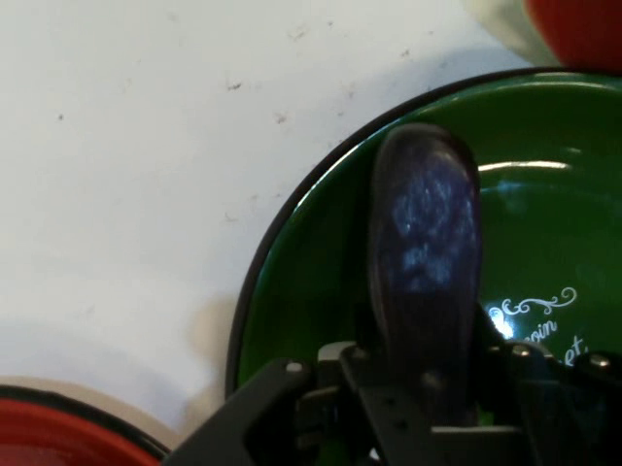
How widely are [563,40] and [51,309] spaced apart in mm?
228

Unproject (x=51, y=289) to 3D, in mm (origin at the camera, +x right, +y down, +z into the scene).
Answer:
(-106, 24, 243)

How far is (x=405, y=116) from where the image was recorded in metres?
0.21

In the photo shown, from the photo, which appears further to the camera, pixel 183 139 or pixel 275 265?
pixel 183 139

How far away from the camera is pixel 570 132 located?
0.22 m

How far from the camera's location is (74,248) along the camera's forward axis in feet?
0.80

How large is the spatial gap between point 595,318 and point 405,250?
10.1cm

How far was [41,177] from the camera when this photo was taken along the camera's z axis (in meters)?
0.25

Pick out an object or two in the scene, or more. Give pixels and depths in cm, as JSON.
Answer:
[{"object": "dark purple eggplant", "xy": [425, 252], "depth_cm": 16.4}, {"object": "glossy green plate", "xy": [301, 282], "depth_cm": 21.8}]

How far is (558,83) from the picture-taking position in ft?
0.68

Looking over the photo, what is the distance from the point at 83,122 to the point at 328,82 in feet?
0.35

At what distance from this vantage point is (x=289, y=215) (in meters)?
0.21

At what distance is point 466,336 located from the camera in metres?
0.16

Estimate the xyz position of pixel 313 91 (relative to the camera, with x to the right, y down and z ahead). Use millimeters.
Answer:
(1, -59, 245)

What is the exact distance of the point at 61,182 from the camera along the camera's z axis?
0.25m

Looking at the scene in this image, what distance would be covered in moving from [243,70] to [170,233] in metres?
0.07

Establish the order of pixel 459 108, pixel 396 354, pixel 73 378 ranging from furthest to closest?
pixel 73 378 → pixel 459 108 → pixel 396 354

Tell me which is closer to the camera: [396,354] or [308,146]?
[396,354]
